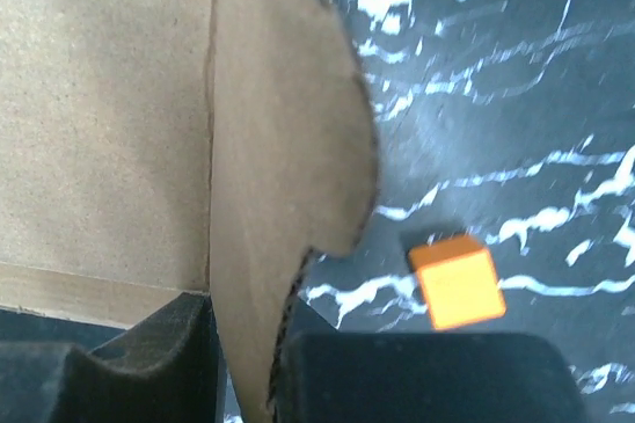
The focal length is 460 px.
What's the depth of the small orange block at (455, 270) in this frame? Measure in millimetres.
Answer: 182
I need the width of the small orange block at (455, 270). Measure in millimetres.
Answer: 29
